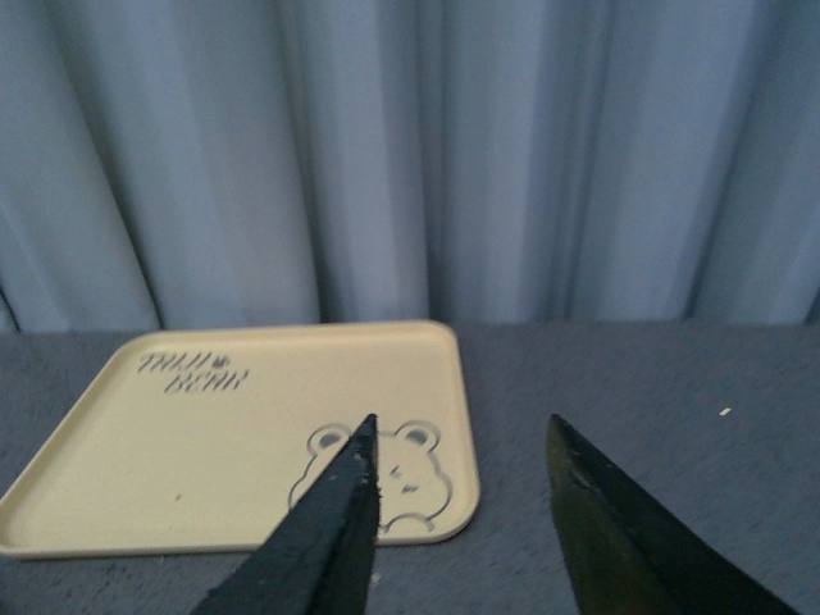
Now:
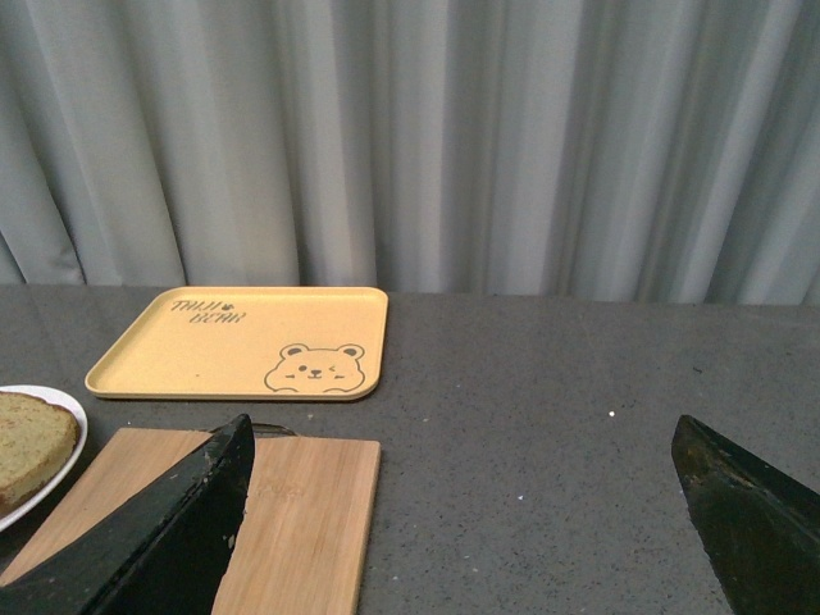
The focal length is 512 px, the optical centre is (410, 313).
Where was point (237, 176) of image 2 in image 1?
[223, 169]
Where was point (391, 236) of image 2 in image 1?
[449, 246]
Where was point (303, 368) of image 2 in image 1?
hidden
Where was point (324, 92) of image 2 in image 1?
[354, 29]
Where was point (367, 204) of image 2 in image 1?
[416, 202]
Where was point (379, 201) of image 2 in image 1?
[433, 197]
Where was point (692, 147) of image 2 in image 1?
out of view
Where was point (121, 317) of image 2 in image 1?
[64, 386]
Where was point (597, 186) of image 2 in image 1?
[755, 160]
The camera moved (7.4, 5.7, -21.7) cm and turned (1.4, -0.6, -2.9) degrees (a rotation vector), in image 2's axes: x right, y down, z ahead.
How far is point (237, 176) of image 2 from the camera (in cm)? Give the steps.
Match in image 1: (223, 169)
Lens distortion: small
Corrected for the turn = (223, 169) rotated by (-1.4, 0.6, 2.9) degrees = (237, 174)
Shift in y = 174 - 176 = -2 px, too small to triangulate
Depth ≈ 63.9 cm
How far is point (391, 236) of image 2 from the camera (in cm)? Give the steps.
Match in image 1: (449, 246)
Lens distortion: small
Corrected for the turn = (449, 246) rotated by (-1.4, 0.6, 2.9) degrees = (457, 261)
Shift in x = 457 - 391 = 66 px
Pixels from centre = 457 - 410 = 47 px
Depth = (focal length * move right - pixels from centre * move ahead) / shift = (512 * 7.4 - 47 * (-21.7)) / 66 = (3788.8 - (-1019.9)) / 66 = 4808.7 / 66 = 72.9 cm
